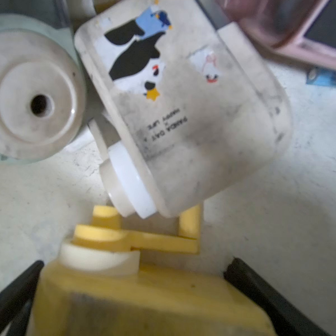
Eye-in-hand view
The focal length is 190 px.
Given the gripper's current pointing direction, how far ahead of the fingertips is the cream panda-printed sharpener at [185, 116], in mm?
about 8 mm
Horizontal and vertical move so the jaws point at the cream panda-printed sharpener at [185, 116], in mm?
right: 16 mm, up: 72 mm
